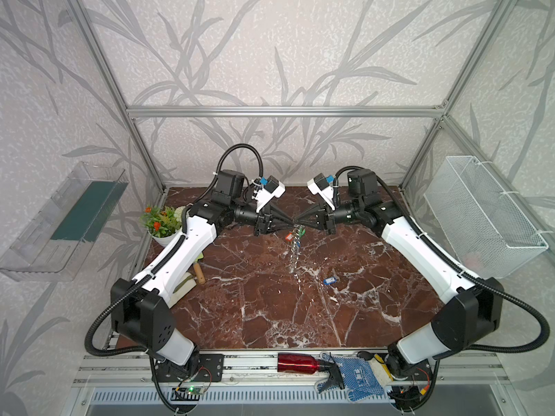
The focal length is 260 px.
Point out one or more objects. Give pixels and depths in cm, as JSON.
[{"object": "key with blue tag", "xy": [332, 280], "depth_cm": 92.7}]
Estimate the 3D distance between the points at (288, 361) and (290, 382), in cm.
6.9
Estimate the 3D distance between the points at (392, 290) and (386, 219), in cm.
47.8
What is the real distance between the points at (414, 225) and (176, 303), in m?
0.767
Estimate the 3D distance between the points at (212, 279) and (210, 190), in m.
0.438
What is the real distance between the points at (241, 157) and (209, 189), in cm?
57.1
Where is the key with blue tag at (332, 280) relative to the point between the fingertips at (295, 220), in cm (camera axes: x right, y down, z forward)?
15.6, 22.8, 23.4
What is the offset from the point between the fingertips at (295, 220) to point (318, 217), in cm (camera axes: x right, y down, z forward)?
5.8, -0.8, -2.1
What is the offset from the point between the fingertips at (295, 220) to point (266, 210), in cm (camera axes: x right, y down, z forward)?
-7.6, -2.7, -4.6
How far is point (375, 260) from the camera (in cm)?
99.0
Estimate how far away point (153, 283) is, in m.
0.443
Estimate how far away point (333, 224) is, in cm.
63.5
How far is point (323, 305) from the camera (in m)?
0.874
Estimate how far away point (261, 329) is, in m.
0.826
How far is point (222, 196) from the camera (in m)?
0.609
